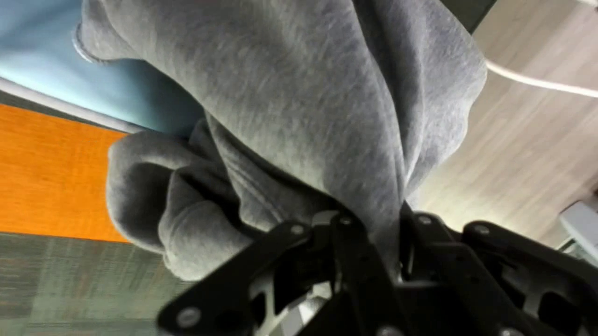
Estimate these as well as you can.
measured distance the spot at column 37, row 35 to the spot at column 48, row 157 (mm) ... 1093
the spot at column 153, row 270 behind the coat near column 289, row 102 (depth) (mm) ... 1555
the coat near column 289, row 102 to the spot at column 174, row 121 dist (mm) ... 135
